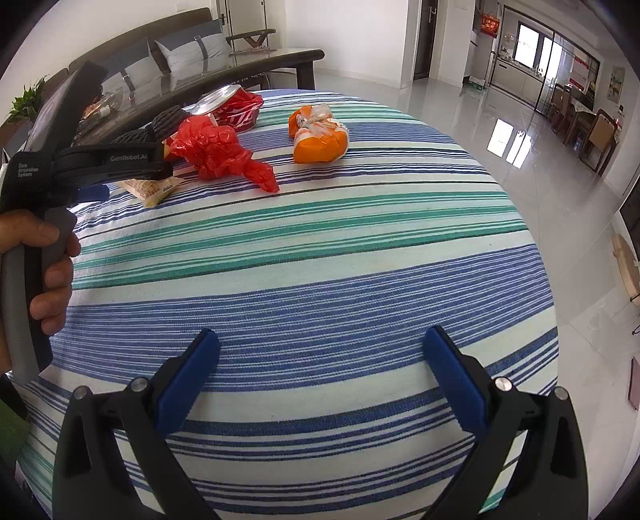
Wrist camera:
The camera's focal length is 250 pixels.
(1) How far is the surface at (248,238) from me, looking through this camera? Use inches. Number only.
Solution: 6.0
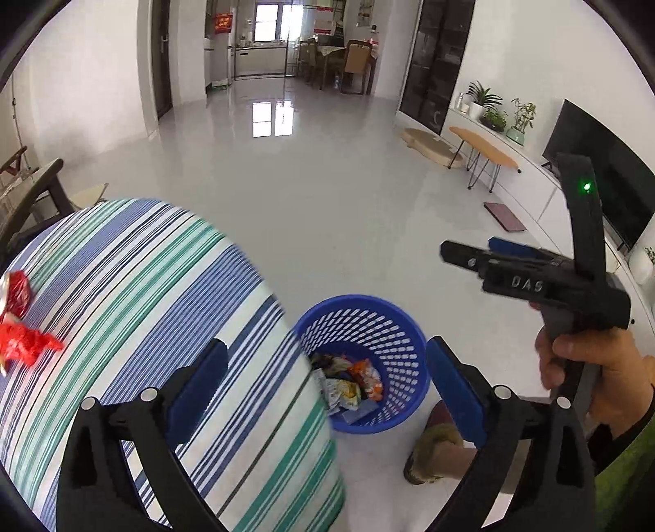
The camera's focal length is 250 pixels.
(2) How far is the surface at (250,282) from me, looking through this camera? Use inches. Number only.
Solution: 8.2
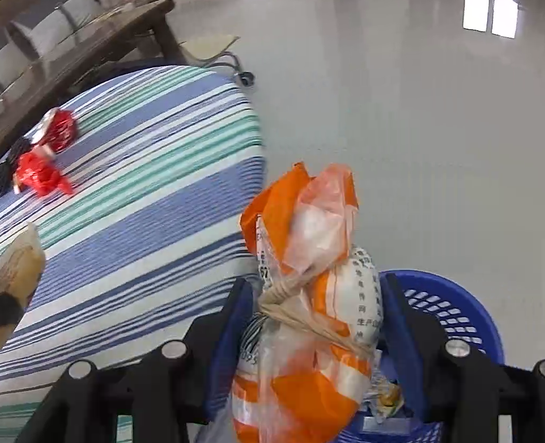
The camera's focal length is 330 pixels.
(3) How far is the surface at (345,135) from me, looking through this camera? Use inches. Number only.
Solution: 38.5
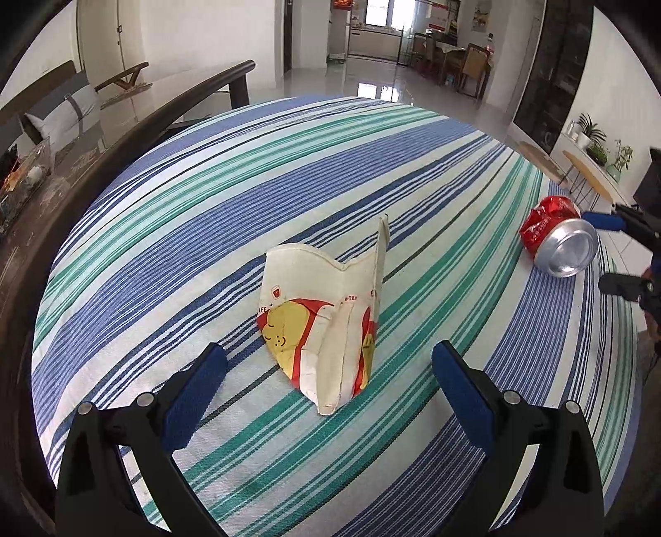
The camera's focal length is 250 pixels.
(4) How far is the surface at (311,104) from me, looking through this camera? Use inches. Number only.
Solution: 12.8
